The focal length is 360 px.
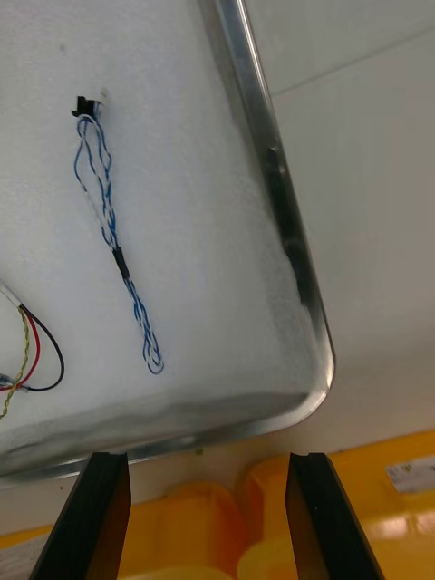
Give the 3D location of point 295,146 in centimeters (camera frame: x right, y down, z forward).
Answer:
(4.5, -7.6, 18.8)

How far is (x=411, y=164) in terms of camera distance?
0.613 ft

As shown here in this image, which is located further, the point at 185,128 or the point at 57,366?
the point at 57,366

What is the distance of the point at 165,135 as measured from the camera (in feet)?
0.618

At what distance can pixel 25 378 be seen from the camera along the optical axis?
0.231m

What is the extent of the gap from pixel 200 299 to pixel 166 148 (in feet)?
0.281

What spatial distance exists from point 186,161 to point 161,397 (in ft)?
0.472

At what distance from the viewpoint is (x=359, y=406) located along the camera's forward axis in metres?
0.228

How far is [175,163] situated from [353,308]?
0.132m

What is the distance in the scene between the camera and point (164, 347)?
0.721ft

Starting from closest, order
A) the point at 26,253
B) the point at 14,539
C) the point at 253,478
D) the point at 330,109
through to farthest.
the point at 330,109, the point at 26,253, the point at 253,478, the point at 14,539

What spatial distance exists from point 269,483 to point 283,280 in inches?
5.27

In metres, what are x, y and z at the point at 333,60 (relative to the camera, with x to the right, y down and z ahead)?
(0.062, -0.114, 0.176)

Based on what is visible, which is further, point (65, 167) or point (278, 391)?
point (278, 391)

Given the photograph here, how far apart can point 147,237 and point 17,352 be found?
0.377 ft

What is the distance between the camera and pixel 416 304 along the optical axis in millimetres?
207

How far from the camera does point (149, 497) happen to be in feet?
0.852

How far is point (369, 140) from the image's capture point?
0.608 feet

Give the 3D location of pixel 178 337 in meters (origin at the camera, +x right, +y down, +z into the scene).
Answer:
(-0.019, 0.029, 0.218)

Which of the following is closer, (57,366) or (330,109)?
(330,109)

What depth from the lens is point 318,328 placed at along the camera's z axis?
0.183 metres

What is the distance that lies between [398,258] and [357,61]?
0.105 metres

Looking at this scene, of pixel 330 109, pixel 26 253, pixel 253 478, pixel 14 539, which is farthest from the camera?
pixel 14 539
